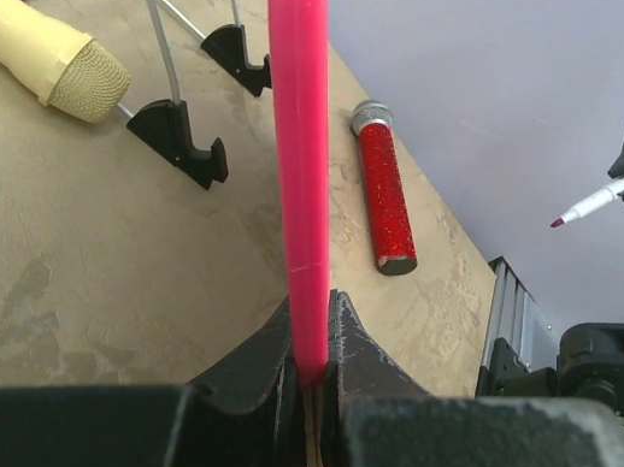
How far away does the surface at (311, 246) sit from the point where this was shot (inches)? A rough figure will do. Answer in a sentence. From where the picture was taken, the surface at (311, 246) is about 3in away.
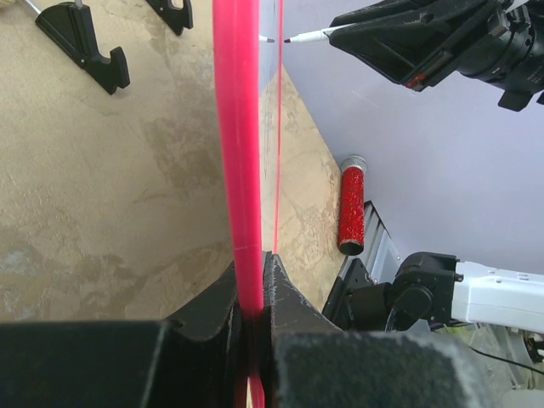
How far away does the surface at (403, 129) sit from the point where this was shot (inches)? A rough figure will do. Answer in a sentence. From where the picture was taken, the surface at (403, 129) is about 24in away.
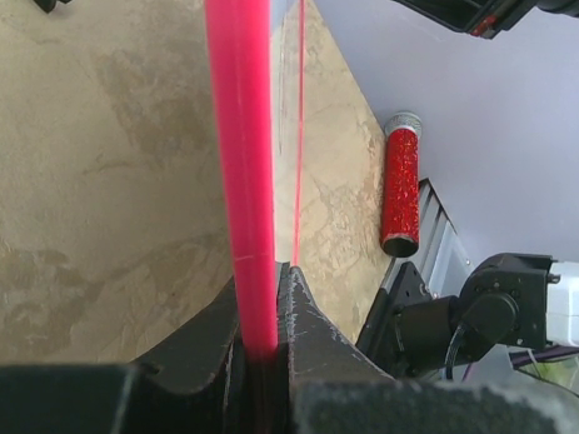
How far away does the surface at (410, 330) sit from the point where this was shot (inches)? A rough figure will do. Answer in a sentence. From where the picture was taken, the surface at (410, 330) is about 18in away.
